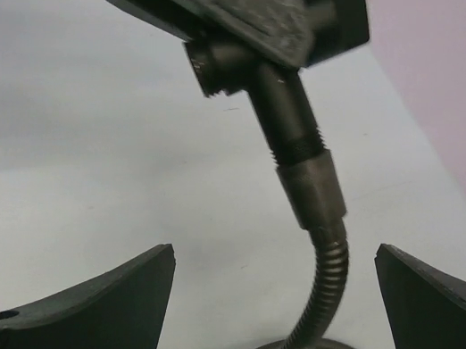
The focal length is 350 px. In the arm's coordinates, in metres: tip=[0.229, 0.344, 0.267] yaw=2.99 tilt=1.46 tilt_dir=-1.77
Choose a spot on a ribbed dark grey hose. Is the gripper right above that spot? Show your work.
Ribbed dark grey hose: at (322, 300)
Spot straight below the gripper: (274, 251)
Error right in the picture ≈ 0.016 m
Error up in the picture ≈ -0.023 m
Picture right, in the arm's axes = (cos(yaw), sin(yaw)) = (cos(2.99), sin(2.99)) = (-0.989, 0.151)
Picture up, in the arm's axes = (-sin(yaw), cos(yaw)) = (-0.151, -0.989)
Move = error right × picture right + error up × picture up = 0.016 × (-0.989, 0.151) + (-0.023) × (-0.151, -0.989) = (-0.012, 0.025) m
Goal = tip + move = (0.229, 0.344) + (-0.012, 0.025) = (0.217, 0.369) m
Length of the move = √((-0.012)² + 0.025²) = 0.028 m
Lined up (within 0.02 m)? 0.028 ≥ 0.02, so no
